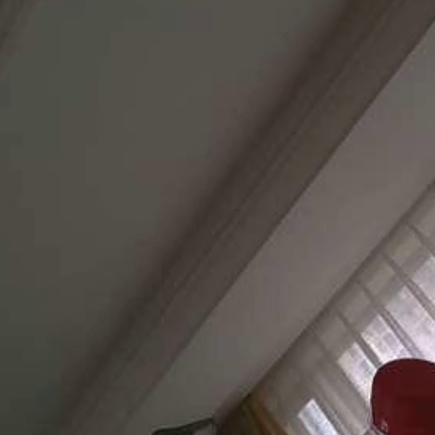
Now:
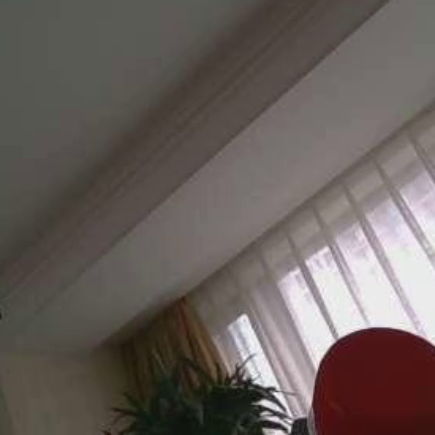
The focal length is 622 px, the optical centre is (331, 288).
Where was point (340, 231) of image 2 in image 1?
[389, 298]
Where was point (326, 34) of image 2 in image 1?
[340, 117]
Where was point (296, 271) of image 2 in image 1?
[354, 346]
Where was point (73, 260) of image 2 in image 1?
[139, 380]
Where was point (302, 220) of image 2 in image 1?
[351, 296]
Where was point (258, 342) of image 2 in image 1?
[332, 426]
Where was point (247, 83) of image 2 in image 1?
[274, 178]
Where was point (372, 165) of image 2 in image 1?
[408, 228]
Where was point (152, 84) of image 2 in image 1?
[186, 199]
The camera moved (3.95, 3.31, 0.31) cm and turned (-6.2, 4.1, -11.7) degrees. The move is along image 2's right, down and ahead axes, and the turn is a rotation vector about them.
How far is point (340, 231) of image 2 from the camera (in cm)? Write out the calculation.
Same point in image 1: (389, 298)
Lens distortion: small
With the camera's turn undone = (389, 298) rotated by (6.2, -4.1, 11.7) degrees = (348, 238)
Disparity in x = 348 − 340 = 8 px, too small to triangulate
Estimated depth ≈ 294.3 cm
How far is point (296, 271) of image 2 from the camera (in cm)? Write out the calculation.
Same point in image 1: (354, 346)
Lens distortion: small
With the camera's turn undone = (354, 346) rotated by (6.2, -4.1, 11.7) degrees = (304, 278)
Disparity in x = 304 − 296 = 8 px, too small to triangulate
Estimated depth ≈ 304.3 cm
